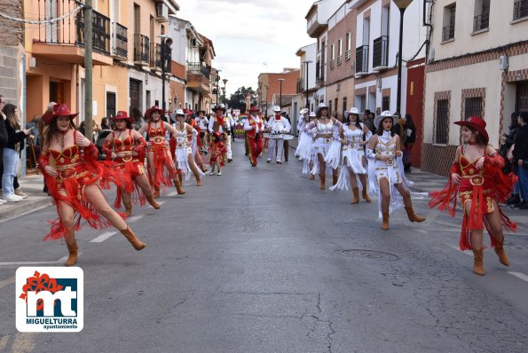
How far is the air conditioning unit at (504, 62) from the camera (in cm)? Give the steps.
Opposite edges: (504, 54), (503, 71)
Real span ≈ 39.9 cm
Apparent span = √((504 − 503)² + (71 − 54)²) = 17 px
Focal length ≈ 690 px
Depth = focal length × real span / apparent span = 690 × 39.9 / 17 = 1619.5 cm
